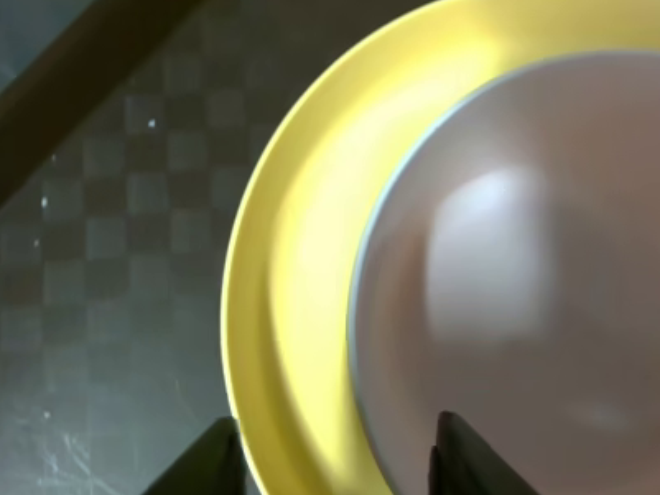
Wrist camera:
(1) To point the jaws dead-on at the pink bowl at pixel 596,301, how much should they move horizontally and vertically in the end effector's frame in meters?
Solution: 0.07 m to the right and 0.00 m up.
(2) What's the camera's distance to the yellow plate at pixel 300,301 in meters?
Solution: About 0.15 m.
(3) In the direction the gripper is pointing, how far off is the brown serving tray at pixel 53,301 in meters?
Solution: About 0.06 m.
(4) Relative to the gripper, how far over to the left or right is the brown serving tray at pixel 53,301 in meters?
Solution: 0.08 m to the left.
